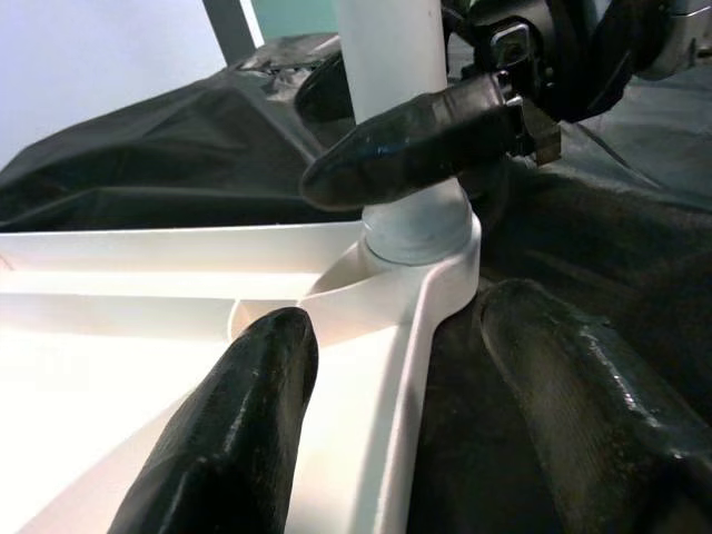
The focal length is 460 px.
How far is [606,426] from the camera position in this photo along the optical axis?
0.060 metres

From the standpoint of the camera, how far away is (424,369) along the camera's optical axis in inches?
7.05

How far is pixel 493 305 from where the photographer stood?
98mm

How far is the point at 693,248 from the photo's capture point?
21.5cm

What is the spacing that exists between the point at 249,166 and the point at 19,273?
0.177 meters

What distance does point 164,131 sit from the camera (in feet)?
1.360

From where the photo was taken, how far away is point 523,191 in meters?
0.272

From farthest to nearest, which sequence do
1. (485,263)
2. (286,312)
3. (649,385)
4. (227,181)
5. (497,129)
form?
1. (227,181)
2. (485,263)
3. (497,129)
4. (286,312)
5. (649,385)

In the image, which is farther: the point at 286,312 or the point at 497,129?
the point at 497,129

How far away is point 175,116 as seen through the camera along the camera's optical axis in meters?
0.444

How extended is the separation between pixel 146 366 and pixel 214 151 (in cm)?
20.4

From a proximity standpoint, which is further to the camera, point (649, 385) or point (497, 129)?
point (497, 129)

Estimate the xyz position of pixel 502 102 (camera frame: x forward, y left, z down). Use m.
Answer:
(0.142, -0.044, -0.052)

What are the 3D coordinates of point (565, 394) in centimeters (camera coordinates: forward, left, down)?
(6.9, -3.1, 2.0)

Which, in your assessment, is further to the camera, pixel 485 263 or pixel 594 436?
pixel 485 263

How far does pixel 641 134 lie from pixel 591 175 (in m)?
0.060

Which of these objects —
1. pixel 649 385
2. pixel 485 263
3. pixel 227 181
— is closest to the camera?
pixel 649 385

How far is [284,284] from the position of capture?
24.3 cm

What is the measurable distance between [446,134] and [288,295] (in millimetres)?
129

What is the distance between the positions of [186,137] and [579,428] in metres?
0.414

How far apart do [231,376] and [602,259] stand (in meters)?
0.210

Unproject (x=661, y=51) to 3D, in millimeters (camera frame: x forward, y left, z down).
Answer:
(161, -107, -77)

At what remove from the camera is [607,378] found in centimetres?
6.3
